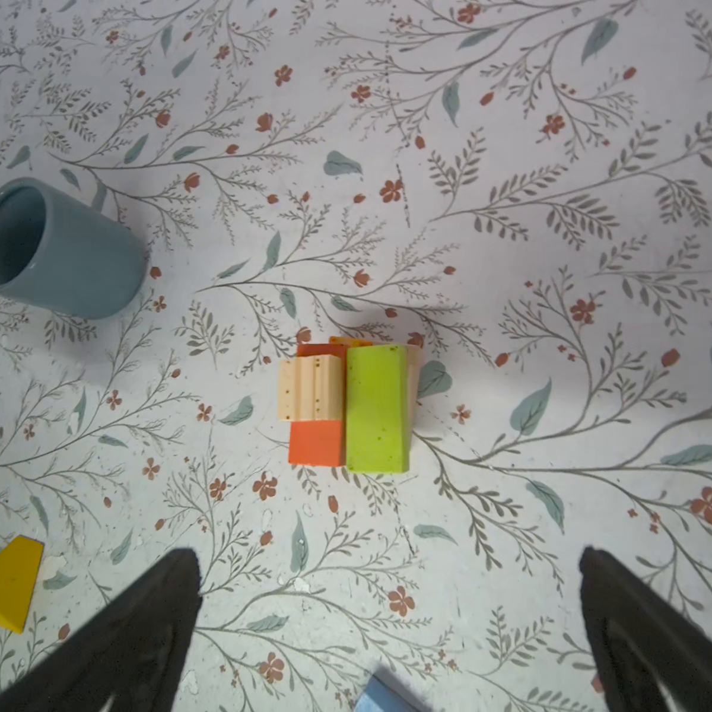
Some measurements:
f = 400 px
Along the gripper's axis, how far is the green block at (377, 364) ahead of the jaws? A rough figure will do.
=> Roughly 117 mm.
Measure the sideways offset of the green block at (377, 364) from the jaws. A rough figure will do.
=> 5 mm left.
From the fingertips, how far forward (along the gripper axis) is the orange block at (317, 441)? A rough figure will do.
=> Roughly 102 mm.
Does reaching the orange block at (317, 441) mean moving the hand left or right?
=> Left.
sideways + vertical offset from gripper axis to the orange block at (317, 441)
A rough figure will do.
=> 36 mm left, 45 mm down.
